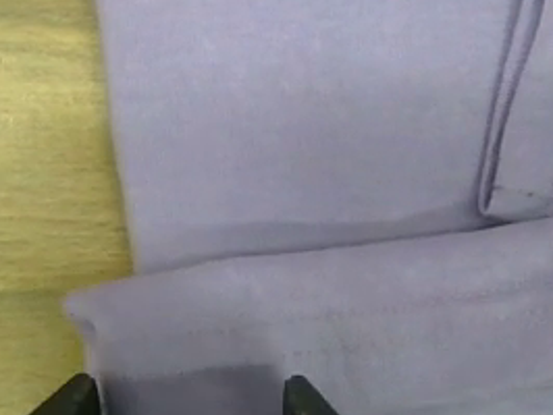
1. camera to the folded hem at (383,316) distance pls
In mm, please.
~162 millimetres.
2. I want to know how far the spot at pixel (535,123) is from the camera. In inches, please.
~6.8 inches.
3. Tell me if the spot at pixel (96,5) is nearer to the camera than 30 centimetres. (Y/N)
Y.
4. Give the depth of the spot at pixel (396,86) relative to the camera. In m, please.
~0.176 metres.
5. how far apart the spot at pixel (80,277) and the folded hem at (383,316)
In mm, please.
~66 millimetres.
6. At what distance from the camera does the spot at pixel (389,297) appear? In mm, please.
~163 millimetres.
